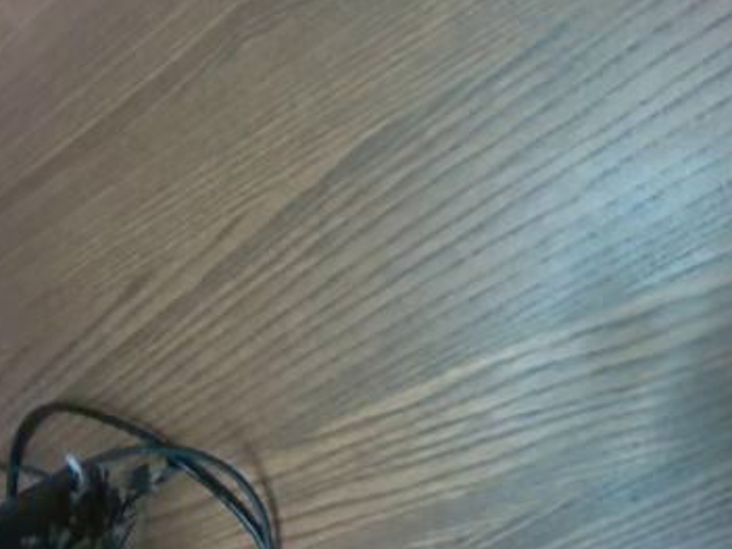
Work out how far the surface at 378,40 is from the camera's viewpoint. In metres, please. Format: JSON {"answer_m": 0.332}
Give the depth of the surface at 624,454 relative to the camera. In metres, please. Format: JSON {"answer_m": 0.281}
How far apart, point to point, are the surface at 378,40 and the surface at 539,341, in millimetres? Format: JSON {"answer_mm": 165}
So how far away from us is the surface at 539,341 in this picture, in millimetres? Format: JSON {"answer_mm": 297}
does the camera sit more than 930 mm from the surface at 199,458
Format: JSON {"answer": false}
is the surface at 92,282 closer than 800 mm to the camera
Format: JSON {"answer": true}
